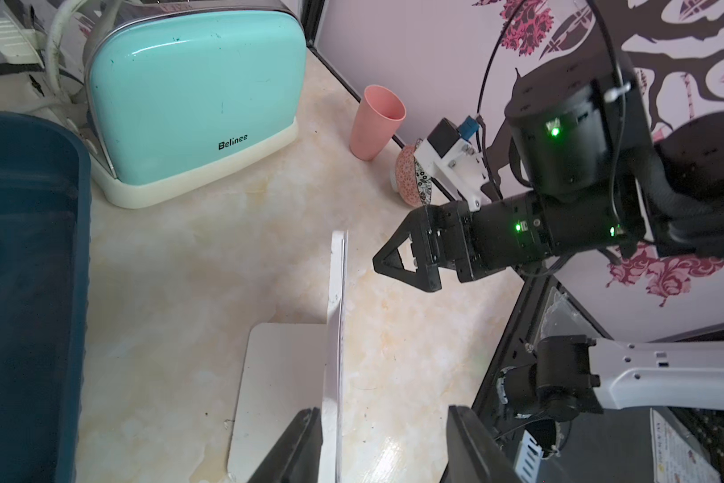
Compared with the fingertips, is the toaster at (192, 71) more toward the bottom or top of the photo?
top
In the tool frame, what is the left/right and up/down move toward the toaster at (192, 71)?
left 7.1 inches / up 4.2 inches
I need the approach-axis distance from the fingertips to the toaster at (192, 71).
approx. 10.6 inches
